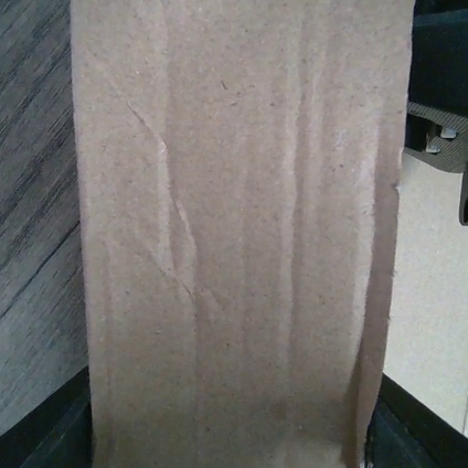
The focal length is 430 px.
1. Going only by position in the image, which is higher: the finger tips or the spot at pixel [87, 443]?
The finger tips.
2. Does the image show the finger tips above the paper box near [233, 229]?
No.
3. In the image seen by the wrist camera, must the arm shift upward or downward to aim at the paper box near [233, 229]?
Up.
